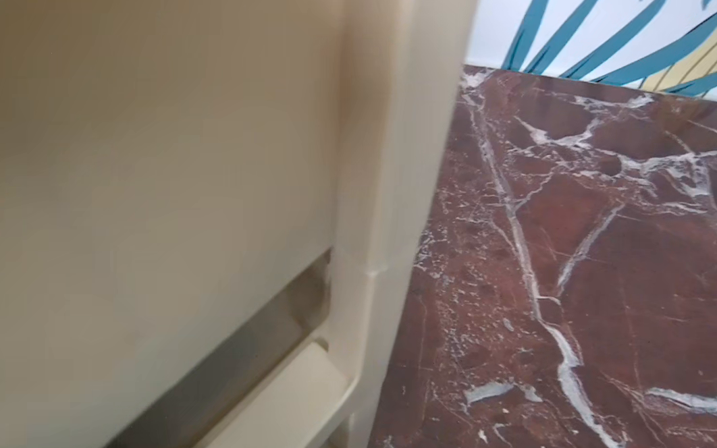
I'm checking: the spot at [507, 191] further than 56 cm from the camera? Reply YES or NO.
NO.
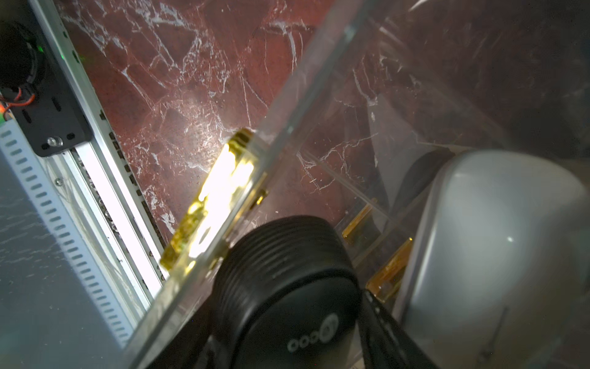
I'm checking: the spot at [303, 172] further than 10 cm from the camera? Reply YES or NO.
YES.
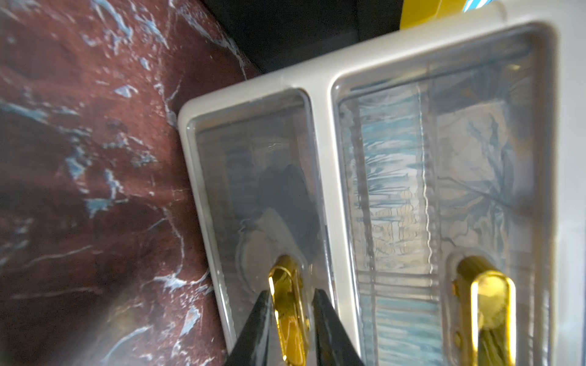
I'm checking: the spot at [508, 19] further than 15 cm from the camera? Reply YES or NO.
NO.
